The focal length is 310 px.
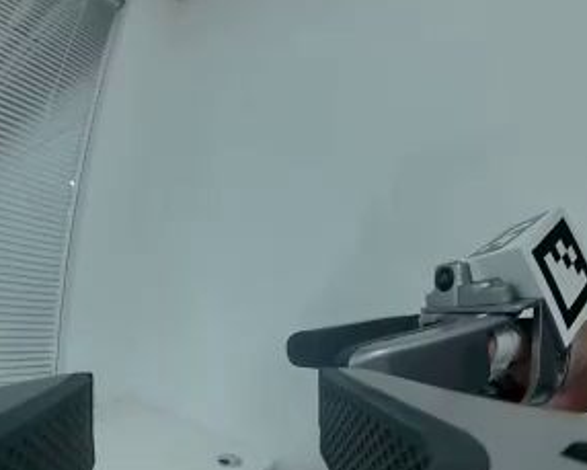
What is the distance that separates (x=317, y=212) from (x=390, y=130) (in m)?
0.322

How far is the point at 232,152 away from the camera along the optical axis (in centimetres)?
103.0

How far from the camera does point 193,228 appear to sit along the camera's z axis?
1.026 m

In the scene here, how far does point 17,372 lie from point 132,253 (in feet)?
1.851

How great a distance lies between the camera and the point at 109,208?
94.3 centimetres

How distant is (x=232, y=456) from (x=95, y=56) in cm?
143.0

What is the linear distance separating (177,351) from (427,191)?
3.004ft

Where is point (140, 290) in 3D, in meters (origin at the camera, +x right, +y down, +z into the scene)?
(-0.564, 0.215, 1.054)

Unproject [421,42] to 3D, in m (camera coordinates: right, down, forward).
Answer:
(0.433, -0.603, 0.891)

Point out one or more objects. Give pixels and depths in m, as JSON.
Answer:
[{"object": "table", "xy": [196, 454], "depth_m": 0.730}]

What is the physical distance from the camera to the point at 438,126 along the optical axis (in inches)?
33.17

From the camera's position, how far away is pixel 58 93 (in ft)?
2.527

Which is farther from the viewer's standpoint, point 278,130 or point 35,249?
point 278,130

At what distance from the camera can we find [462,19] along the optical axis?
85.9 centimetres

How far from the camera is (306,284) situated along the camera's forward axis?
88.1 centimetres

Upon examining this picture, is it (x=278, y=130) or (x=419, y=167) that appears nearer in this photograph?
(x=419, y=167)

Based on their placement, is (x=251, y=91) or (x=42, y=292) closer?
(x=42, y=292)

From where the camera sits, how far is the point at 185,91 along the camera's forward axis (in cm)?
115.6
